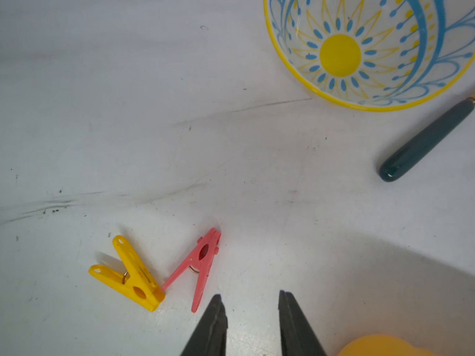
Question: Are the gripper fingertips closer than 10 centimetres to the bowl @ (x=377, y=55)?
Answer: No.

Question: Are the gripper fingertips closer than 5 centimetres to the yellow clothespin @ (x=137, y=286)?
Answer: No.

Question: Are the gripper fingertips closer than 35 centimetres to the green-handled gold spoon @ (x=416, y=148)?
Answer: Yes.

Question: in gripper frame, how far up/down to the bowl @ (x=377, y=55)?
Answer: Up by 9.9 centimetres.

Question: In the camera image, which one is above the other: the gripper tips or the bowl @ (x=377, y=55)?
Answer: The bowl @ (x=377, y=55).

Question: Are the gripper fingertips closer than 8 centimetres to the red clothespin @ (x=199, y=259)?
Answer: Yes.

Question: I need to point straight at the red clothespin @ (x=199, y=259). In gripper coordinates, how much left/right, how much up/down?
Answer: Left by 3.2 centimetres, down by 2.1 centimetres.

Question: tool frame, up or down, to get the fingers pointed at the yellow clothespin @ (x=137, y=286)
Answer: Down.

